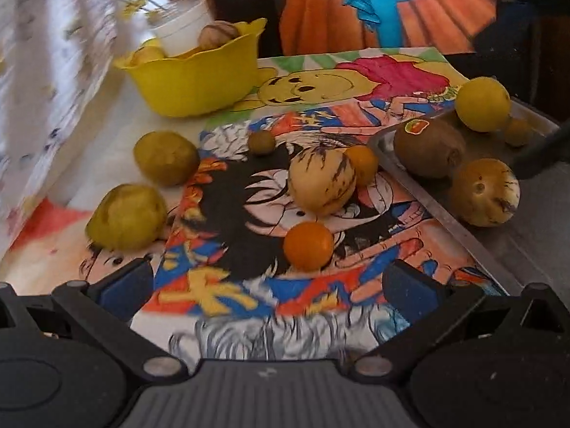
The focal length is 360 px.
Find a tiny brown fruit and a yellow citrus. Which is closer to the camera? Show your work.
Tiny brown fruit: at (261, 142), depth ≈ 35.6 cm
Yellow citrus: at (481, 104), depth ≈ 29.6 cm
Compare the depths: 29.6 < 35.6
Answer: yellow citrus
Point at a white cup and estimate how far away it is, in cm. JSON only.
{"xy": [185, 25], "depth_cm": 41.1}
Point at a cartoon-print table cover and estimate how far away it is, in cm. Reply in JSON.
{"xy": [215, 299], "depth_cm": 21.5}
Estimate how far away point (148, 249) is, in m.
0.272
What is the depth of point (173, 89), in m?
0.428
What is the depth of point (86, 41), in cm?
36.7
